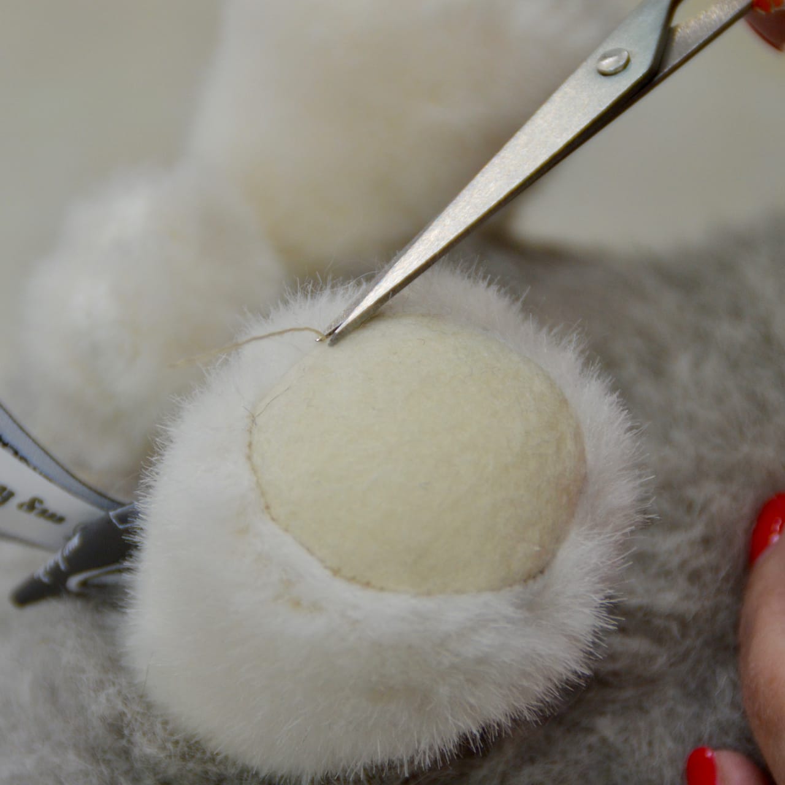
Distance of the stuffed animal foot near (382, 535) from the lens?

0.112 m

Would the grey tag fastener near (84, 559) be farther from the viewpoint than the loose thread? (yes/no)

yes

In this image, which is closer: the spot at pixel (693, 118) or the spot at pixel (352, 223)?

the spot at pixel (352, 223)

